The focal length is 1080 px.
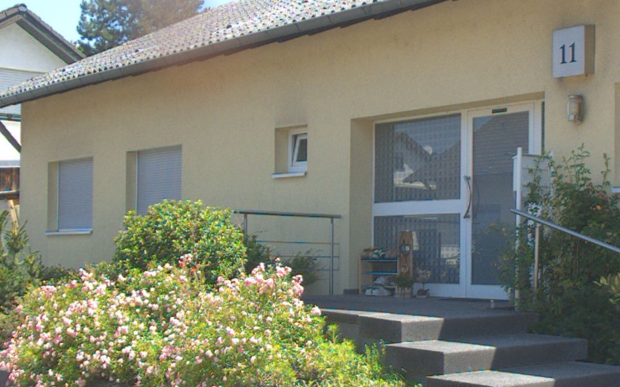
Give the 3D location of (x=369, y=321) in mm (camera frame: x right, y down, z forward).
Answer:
(492, 999, 8794)

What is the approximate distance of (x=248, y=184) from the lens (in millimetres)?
14600

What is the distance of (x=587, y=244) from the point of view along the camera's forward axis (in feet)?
32.1

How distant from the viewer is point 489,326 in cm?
886

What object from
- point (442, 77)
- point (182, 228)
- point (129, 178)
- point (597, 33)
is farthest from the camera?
point (129, 178)

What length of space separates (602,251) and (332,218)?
4.44 meters

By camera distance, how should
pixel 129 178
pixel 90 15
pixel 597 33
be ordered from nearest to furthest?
pixel 597 33 < pixel 129 178 < pixel 90 15

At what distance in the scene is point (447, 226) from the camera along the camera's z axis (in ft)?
40.8

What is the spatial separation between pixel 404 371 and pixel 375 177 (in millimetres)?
5184

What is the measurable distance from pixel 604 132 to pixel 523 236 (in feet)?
4.06

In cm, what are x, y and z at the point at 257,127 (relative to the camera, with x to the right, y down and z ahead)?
(-70, -84, 1452)

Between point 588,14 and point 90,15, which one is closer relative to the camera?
point 588,14

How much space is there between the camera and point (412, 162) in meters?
13.0

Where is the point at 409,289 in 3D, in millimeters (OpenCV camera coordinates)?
(1105, 1027, 11988)

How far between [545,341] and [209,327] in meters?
2.76

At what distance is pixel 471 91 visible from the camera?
1146cm

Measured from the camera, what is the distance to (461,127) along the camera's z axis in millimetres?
12183

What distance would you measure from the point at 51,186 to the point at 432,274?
373 inches

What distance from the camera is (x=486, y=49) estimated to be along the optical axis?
1130cm

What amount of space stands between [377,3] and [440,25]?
2.73 ft

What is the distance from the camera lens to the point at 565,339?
8495 millimetres

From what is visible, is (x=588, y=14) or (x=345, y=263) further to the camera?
(x=345, y=263)

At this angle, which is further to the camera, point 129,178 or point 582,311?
point 129,178
